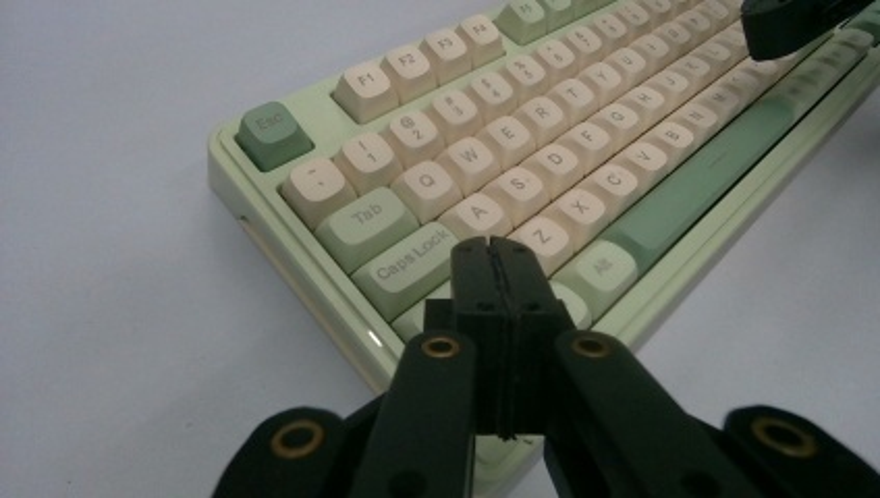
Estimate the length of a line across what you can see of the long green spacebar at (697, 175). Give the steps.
True size ≈ 1.7 cm
Opposite edges: (686, 162), (718, 199)
Apparent size = √((718 − 686)² + (199 − 162)²) = 49 px
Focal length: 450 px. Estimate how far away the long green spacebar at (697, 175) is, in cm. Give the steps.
Depth = focal length × true size / apparent size = 450 × 1.7 / 49 = 15.6 cm
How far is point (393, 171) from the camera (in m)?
0.147
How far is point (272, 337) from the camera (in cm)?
14.4
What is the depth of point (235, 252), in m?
0.160
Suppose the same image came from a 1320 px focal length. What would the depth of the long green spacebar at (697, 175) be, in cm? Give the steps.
Depth = focal length × true size / apparent size = 1320 × 1.7 / 49 = 45.8 cm
